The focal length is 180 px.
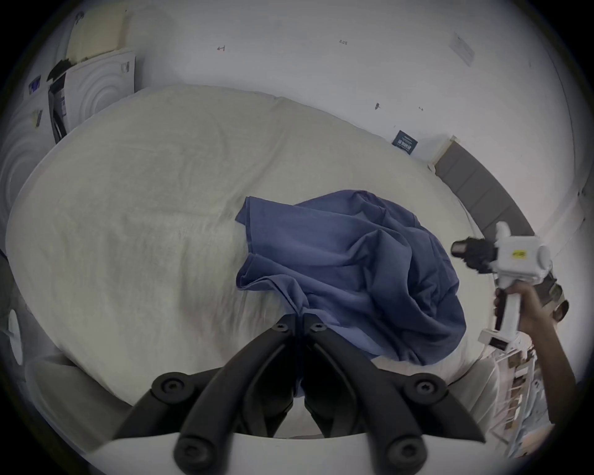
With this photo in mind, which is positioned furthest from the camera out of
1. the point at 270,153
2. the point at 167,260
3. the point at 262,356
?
the point at 270,153

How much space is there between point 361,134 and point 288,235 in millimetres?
807

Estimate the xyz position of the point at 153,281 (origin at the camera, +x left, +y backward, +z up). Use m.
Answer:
(0.158, -0.148, -0.048)

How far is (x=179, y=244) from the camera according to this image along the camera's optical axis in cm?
18.2

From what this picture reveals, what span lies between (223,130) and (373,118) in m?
0.959

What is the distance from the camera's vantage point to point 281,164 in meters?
0.332

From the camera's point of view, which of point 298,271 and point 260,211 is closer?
point 298,271

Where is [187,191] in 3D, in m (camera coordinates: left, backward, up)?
(0.165, -0.225, 0.069)

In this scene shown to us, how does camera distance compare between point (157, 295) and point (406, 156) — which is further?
point (406, 156)

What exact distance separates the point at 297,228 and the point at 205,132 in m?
0.327

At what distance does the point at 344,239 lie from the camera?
9.52 inches

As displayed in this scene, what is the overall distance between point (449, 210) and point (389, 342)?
2.268 ft

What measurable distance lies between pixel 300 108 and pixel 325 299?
2.801 ft

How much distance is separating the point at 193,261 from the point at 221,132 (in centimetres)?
32.5

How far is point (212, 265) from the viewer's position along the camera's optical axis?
184 millimetres

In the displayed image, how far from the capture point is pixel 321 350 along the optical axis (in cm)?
7.1

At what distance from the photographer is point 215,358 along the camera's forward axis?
5.23 inches

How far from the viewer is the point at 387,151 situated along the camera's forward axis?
710mm

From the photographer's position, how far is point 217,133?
33.4 cm

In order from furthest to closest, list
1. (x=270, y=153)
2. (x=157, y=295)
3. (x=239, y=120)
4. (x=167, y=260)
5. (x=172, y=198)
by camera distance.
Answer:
(x=239, y=120) → (x=270, y=153) → (x=172, y=198) → (x=167, y=260) → (x=157, y=295)

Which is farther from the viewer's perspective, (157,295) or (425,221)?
(425,221)

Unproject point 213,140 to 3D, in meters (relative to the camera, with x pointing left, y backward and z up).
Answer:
(0.181, -0.315, 0.211)

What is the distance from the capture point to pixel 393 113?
814 mm
